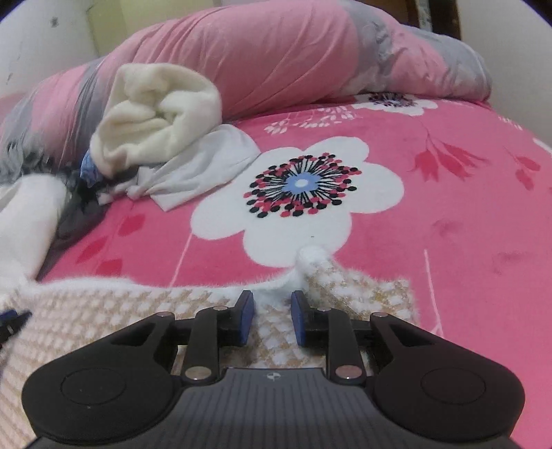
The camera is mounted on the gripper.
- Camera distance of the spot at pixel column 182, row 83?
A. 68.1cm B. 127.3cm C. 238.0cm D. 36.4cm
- D. 36.4cm
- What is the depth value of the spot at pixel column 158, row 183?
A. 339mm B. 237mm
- A. 339mm
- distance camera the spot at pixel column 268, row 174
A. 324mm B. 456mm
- A. 324mm
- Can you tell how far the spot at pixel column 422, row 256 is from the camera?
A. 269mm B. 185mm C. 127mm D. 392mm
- B. 185mm
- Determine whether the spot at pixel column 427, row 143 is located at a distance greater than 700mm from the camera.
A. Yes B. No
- B. No
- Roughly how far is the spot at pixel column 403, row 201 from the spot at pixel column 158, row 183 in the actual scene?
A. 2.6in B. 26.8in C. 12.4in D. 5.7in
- C. 12.4in
